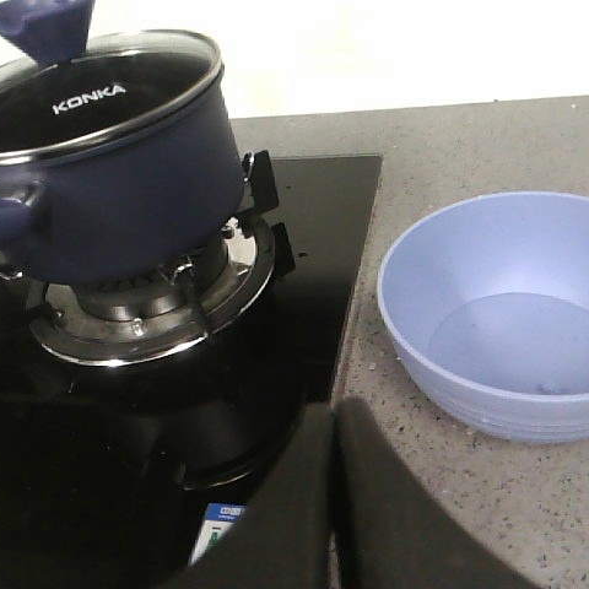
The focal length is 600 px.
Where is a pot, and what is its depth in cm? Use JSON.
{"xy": [96, 162], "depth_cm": 29.9}
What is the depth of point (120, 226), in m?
0.322
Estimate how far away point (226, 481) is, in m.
0.307
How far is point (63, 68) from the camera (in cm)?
34.8
